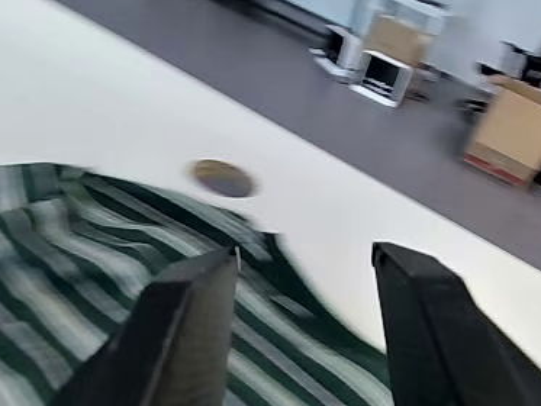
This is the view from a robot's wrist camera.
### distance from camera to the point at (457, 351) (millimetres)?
The point at (457, 351) sits about 61 millimetres away.

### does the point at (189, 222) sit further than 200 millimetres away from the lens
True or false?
True

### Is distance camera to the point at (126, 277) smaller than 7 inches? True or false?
False

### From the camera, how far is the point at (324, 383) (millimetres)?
Somewhere near 219 millimetres.

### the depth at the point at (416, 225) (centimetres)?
Somewhere near 37.3 centimetres.

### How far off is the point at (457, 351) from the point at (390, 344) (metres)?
0.023 metres or so.

